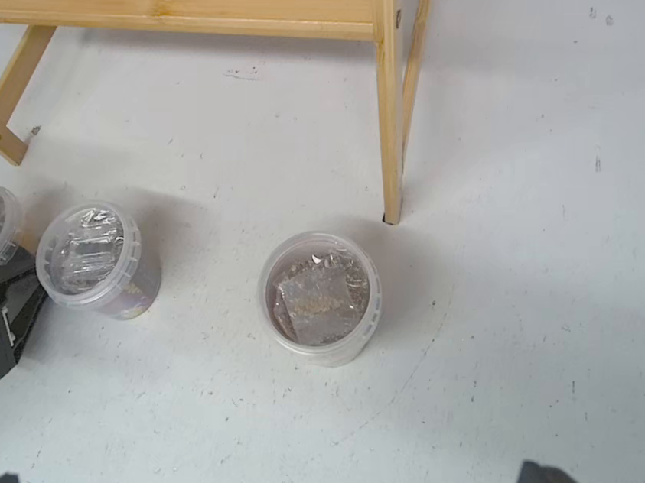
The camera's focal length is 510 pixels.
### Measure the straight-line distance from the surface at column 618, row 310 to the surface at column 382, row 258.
13.3cm

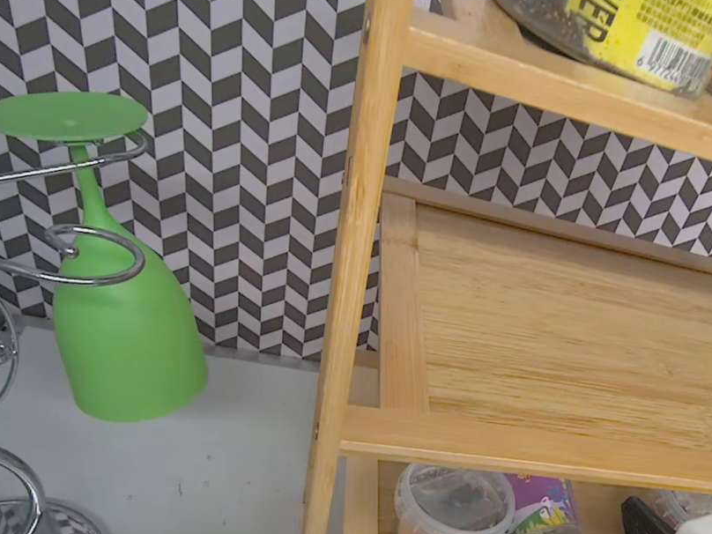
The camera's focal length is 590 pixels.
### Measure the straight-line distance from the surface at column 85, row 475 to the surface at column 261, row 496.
15.7cm

